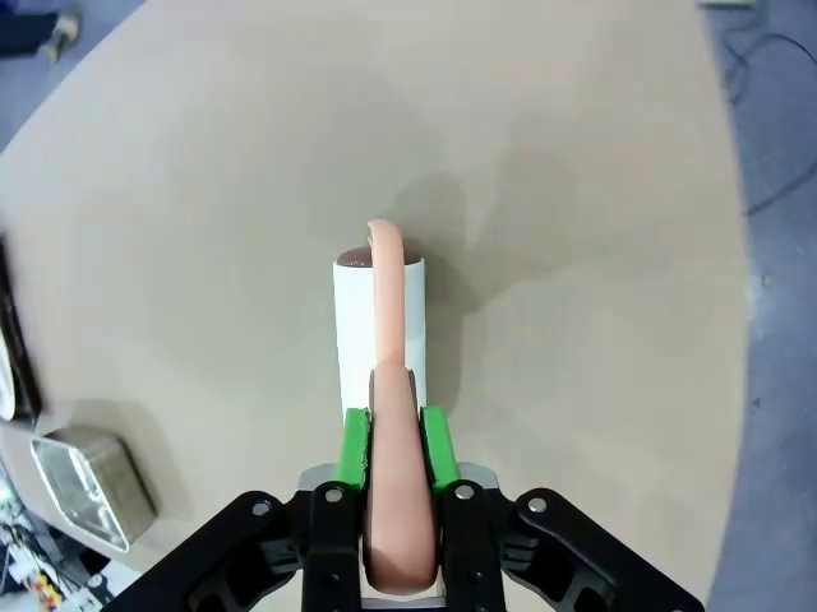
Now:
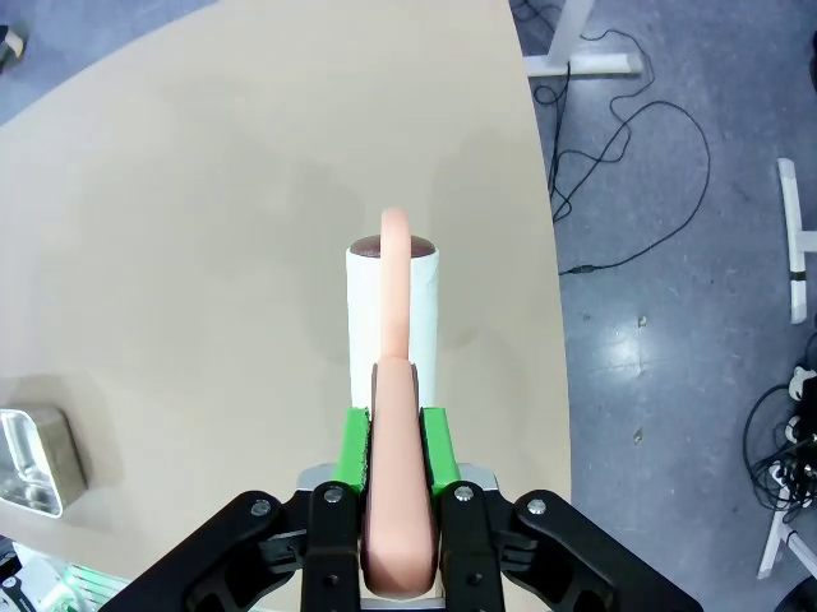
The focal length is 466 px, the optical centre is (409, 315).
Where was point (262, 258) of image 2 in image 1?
[329, 279]
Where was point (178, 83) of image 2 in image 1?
[195, 48]
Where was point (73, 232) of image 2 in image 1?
[102, 245]
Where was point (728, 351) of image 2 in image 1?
out of view
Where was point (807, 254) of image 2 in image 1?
out of view
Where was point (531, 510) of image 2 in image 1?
on the gripper
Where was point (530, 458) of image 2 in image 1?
[679, 533]
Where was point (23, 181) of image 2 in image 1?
[46, 187]
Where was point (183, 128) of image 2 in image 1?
[207, 106]
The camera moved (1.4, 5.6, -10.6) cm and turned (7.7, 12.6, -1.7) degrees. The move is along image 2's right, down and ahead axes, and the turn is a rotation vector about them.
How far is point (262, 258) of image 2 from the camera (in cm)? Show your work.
Match in image 1: (329, 279)
Lens distortion: small
Without the rotation = (329, 279) rotated by (-7.7, -12.6, 1.7) degrees = (218, 338)
Disparity in y = 338 - 258 = 80 px
Pixels from centre = 338 - 315 = 23 px
Depth = (focal length * move down - pixels from centre * move ahead) / disparity = (466 * 5.6 - 23 * (-10.6)) / 80 = (2609.6 - (-243.8)) / 80 = 2853.4 / 80 = 35.7 cm
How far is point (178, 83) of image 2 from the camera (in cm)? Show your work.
Match in image 1: (195, 48)
Lens distortion: too large to triangulate
Depth ~ 34.2 cm
